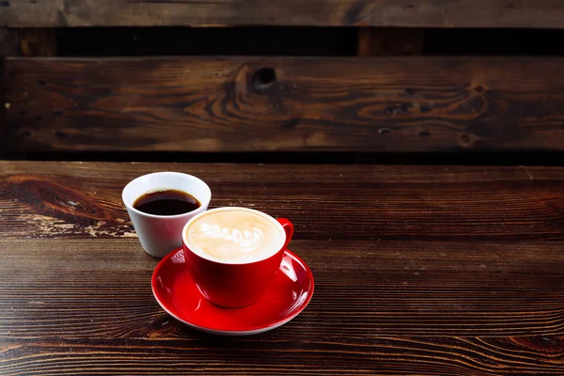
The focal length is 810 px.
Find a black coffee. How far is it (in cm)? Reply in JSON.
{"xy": [166, 202], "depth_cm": 86.2}
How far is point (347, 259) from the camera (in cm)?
84.8
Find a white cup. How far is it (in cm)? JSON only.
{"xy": [163, 225], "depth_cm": 80.4}
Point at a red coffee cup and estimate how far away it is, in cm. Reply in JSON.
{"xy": [235, 272], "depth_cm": 70.8}
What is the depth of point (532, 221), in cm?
94.5
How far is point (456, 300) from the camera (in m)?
0.79
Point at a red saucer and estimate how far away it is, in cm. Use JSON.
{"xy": [233, 320], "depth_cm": 73.5}
